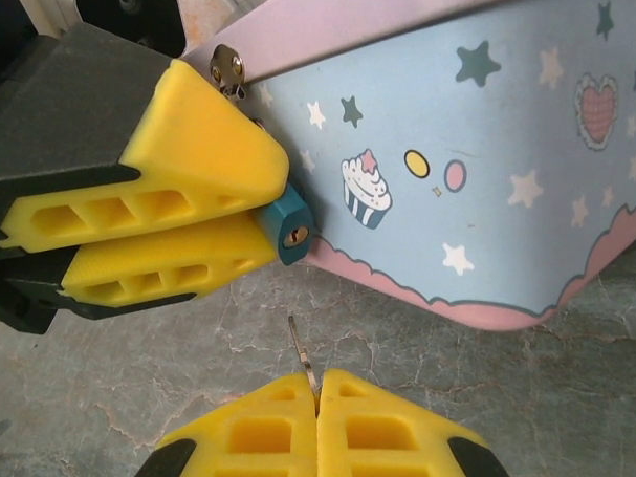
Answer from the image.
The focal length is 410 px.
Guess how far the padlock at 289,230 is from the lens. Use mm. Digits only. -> 109
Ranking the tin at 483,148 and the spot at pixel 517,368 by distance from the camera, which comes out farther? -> spot at pixel 517,368
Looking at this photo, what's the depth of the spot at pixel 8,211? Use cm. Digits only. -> 8.5
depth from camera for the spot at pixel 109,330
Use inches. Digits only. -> 14.1
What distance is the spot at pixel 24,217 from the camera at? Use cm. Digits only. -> 8.8
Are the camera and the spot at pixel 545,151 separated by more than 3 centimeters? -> Yep.
